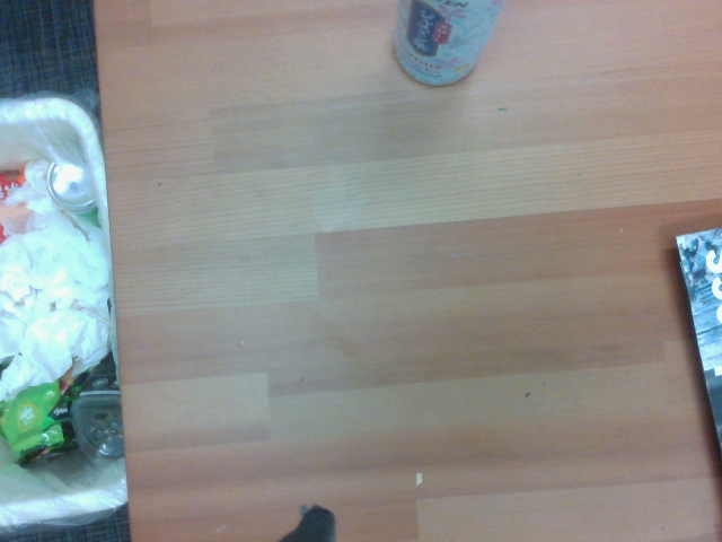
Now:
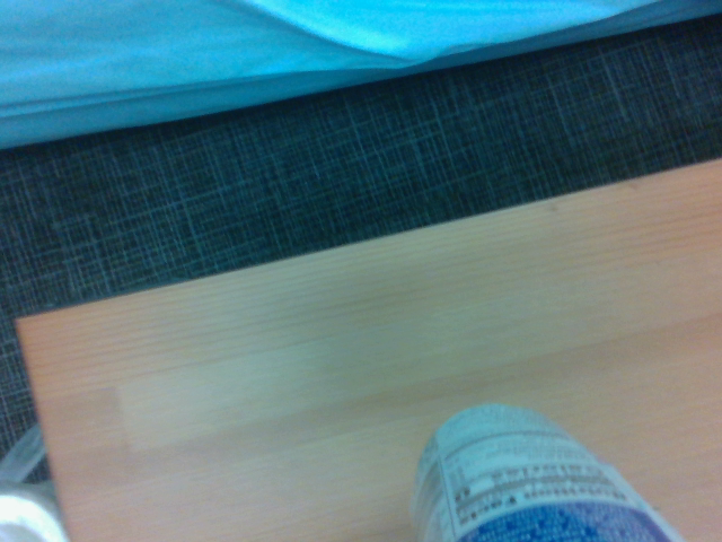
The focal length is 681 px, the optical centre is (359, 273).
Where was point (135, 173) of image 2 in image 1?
out of view
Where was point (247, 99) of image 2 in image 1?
out of view
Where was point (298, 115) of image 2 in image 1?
out of view
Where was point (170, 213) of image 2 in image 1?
hidden
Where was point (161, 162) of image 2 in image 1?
out of view
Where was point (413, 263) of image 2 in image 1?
out of view
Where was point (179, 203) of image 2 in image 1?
hidden
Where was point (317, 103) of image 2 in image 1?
out of view
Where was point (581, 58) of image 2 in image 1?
out of view
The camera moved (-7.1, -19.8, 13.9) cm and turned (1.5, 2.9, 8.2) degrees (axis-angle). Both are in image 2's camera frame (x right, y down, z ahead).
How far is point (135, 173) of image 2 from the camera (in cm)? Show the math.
Match in image 1: out of view, so can't triangulate
Estimated depth: about 82.7 cm
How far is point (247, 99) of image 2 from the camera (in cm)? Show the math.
Match in image 1: out of view, so can't triangulate
Estimated depth: about 69.7 cm
